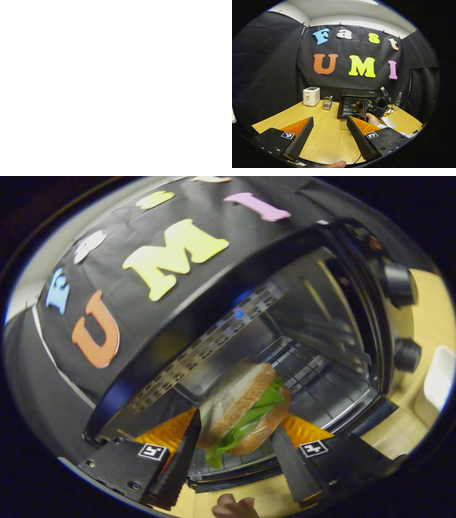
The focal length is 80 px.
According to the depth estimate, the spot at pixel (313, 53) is 0.869m from the camera.
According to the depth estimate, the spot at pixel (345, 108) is 0.532m from the camera.
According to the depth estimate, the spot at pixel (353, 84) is 0.867m from the camera.
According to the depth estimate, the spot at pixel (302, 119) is 0.354m from the camera.
